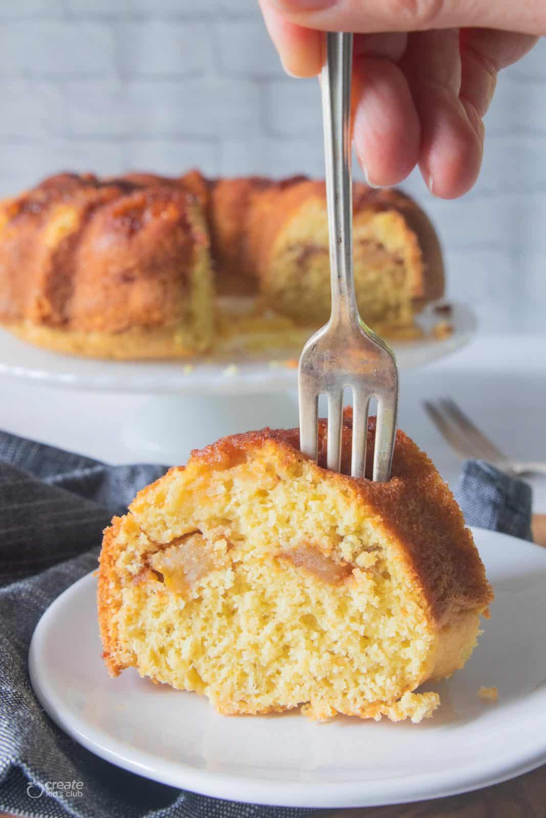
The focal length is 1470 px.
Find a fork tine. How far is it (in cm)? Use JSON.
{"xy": [359, 432], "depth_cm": 37.4}
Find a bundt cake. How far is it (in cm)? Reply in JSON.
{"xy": [294, 582], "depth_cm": 37.2}
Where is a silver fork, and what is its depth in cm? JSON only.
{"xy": [344, 324], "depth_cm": 37.3}
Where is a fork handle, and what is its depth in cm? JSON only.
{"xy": [338, 172], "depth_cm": 36.1}
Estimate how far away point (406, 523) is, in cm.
36.9
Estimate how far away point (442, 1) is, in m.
0.34
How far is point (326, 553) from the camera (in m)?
0.37
